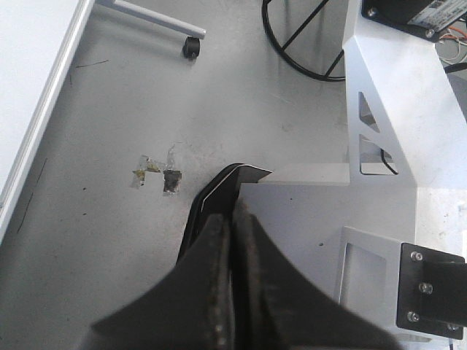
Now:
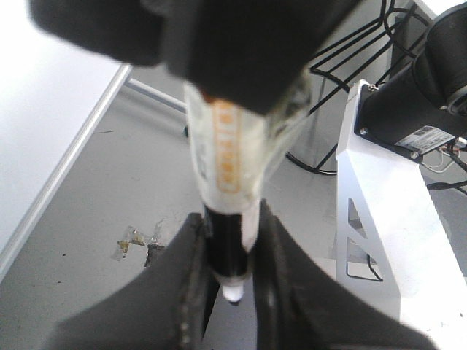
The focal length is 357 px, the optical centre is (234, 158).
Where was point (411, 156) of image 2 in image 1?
[427, 35]
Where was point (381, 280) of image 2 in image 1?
[397, 173]
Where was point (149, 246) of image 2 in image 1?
[164, 172]
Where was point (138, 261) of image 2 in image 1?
[156, 187]
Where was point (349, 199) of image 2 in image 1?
[360, 93]
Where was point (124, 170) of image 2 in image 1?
[127, 101]
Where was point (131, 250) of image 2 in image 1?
[148, 178]
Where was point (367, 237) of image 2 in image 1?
[380, 131]
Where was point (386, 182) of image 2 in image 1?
[399, 68]
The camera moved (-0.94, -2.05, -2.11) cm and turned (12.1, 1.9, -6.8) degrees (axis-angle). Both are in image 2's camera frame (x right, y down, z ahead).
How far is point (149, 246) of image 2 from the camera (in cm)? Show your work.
In image 1: (164, 172)
Lens distortion: small
Without the rotation = (164, 172) rotated by (-12.1, -1.9, 6.8) degrees = (144, 240)
Disparity in y = 240 - 246 = -6 px, too small to triangulate
Depth by eye: about 102.0 cm
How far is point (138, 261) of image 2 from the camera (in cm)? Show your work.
In image 1: (156, 187)
Lens distortion: small
Without the rotation = (156, 187) rotated by (-12.1, -1.9, 6.8) degrees = (133, 255)
Disparity in y = 255 - 261 = -6 px, too small to triangulate
Depth by eye: about 99.4 cm
